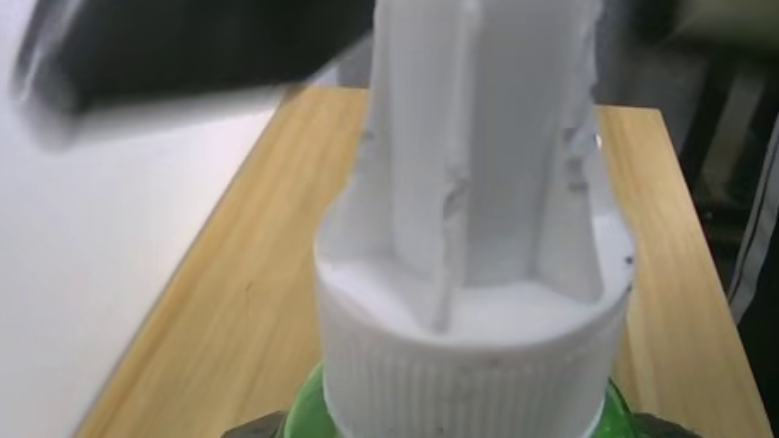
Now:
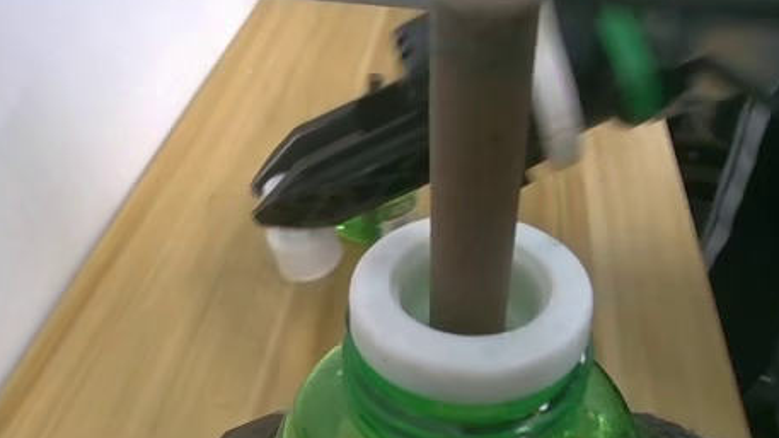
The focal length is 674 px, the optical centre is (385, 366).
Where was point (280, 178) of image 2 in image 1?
moved
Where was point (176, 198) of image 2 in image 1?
[213, 287]
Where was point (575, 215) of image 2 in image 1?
hidden
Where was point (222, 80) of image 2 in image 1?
[255, 169]
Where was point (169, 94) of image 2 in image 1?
[205, 185]
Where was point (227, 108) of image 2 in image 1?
[260, 196]
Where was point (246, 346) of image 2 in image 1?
hidden
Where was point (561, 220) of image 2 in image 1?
hidden
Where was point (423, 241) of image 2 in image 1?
moved
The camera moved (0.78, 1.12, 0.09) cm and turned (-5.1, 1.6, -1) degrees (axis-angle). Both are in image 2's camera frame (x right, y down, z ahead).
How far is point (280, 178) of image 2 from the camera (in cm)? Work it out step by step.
Match in image 1: it moved, so can't triangulate
Depth by eye ≈ 24.0 cm
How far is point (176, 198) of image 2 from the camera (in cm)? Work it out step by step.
Match in image 1: (213, 287)
Lens distortion: small
Corrected for the turn = (213, 287) rotated by (5.1, -1.6, 1) degrees = (192, 221)
Parallax in y = 221 - 198 = 23 px
Pixels from centre = 221 - 366 = -145 px
Depth = (focal length * move down - pixels from centre * move ahead) / parallax = (674 * 1.12 - (-145) * 0.09) / 23 = (754.88 - (-13.05)) / 23 = 767.93 / 23 = 33.4 cm
